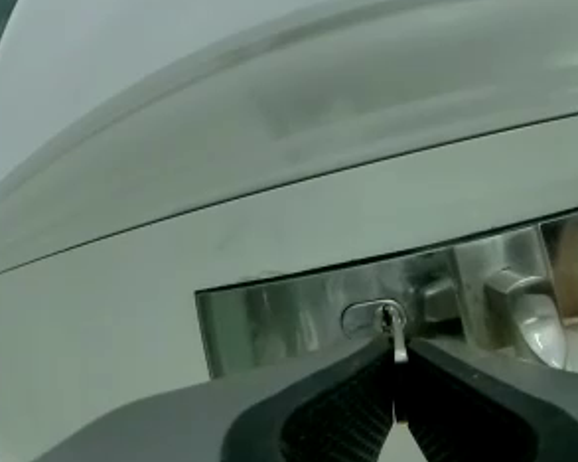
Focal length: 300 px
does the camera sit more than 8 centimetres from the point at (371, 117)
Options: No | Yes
Yes
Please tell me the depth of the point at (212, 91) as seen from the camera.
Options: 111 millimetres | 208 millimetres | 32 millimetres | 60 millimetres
208 millimetres
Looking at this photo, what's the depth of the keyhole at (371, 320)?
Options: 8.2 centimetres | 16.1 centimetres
16.1 centimetres
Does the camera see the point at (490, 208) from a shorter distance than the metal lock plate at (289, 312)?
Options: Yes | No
Yes
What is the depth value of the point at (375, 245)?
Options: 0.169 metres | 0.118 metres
0.169 metres
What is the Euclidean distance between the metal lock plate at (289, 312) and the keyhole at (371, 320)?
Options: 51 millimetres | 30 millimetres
51 millimetres
